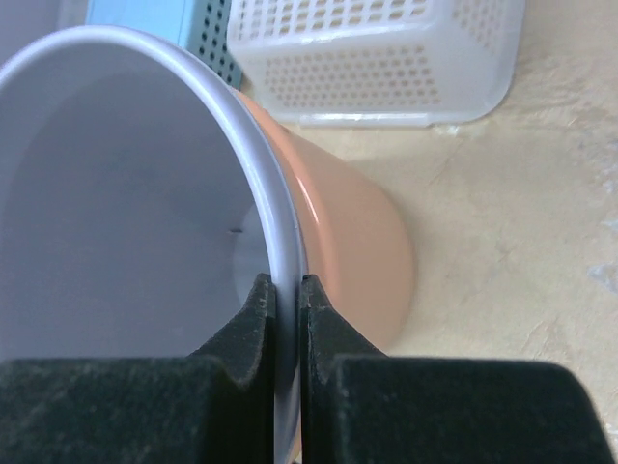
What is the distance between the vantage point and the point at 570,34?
33.4 centimetres

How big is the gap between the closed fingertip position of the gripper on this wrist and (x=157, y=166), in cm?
14.3

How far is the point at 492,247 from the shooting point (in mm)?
355

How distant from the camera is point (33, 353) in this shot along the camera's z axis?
0.768 ft

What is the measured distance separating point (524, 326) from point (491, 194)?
0.362 feet

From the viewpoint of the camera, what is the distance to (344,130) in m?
0.426

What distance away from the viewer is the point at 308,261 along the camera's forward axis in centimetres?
14.1

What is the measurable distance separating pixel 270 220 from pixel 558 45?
0.327 m

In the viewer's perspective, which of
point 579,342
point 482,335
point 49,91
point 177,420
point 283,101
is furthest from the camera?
point 283,101

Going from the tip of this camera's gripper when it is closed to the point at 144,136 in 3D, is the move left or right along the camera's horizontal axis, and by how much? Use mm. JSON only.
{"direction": "left", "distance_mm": 85}

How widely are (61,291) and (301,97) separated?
278mm

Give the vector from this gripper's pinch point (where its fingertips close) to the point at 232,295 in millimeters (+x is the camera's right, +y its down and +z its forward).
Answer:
(-49, 28, 152)

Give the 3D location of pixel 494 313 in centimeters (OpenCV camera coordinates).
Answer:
(15.4, 6.8, 35.1)

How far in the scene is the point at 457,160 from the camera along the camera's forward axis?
372mm

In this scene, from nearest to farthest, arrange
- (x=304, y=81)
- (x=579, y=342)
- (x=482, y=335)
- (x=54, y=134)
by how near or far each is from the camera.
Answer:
(x=54, y=134) < (x=579, y=342) < (x=482, y=335) < (x=304, y=81)

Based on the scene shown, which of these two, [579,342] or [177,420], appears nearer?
[177,420]

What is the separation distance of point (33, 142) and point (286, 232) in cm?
17.2

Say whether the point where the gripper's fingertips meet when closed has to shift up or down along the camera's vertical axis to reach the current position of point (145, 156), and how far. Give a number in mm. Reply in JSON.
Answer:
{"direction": "up", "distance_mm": 62}

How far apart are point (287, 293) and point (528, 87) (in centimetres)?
31.9

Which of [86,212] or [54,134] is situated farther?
[86,212]

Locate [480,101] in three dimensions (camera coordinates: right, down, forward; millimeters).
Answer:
(143, -109, 357)

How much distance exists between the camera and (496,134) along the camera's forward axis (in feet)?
1.171

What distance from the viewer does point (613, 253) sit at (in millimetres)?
315

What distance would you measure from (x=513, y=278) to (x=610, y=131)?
130 mm

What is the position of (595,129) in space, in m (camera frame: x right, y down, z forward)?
(0.216, -0.078, 0.324)

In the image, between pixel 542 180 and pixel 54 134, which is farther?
pixel 542 180

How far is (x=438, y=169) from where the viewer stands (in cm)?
37.9
